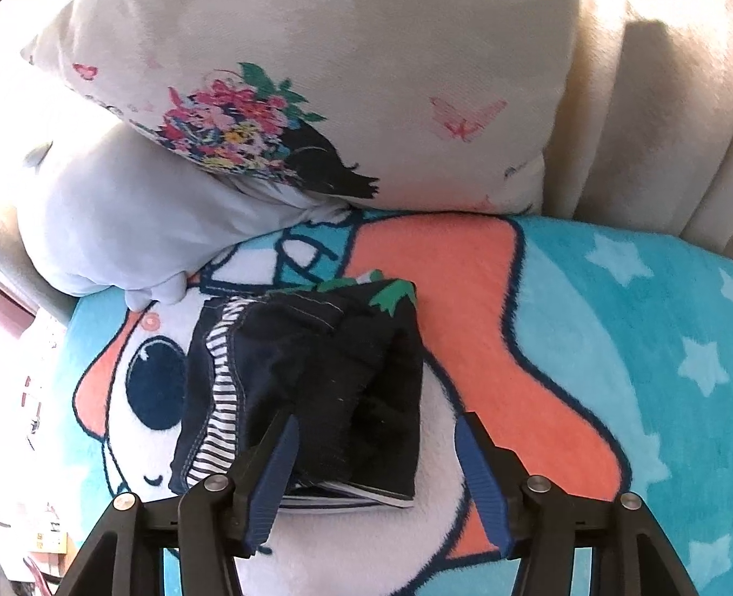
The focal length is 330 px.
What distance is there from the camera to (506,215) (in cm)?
26.0

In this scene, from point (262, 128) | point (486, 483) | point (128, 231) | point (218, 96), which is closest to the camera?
point (486, 483)

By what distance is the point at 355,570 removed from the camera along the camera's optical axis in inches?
5.95

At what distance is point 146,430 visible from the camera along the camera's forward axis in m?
0.238

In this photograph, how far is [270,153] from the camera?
0.612ft

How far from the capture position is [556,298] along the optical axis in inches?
8.42

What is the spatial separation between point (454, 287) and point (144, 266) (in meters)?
0.288

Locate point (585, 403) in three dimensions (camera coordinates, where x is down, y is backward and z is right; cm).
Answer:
(6.6, -17.5, 14.4)

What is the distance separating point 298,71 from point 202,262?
23.5 cm

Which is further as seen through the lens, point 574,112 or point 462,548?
point 574,112

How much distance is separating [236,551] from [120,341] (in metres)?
0.353

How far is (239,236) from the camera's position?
29.4cm

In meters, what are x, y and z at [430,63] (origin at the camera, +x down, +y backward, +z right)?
(-0.104, -0.117, 0.027)

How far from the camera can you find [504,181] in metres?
0.210

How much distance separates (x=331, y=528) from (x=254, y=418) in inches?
3.41

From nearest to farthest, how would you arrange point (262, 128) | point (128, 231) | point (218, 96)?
point (218, 96), point (262, 128), point (128, 231)

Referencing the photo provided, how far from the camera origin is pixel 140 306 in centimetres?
31.3

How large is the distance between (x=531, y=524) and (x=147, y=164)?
1.092 ft

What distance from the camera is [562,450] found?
0.544ft

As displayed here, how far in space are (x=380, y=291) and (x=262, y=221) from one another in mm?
147

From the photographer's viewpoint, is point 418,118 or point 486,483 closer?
point 486,483

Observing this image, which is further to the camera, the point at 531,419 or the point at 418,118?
the point at 531,419

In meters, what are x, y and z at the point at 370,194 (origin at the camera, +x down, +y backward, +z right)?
(-0.077, -0.238, 0.002)
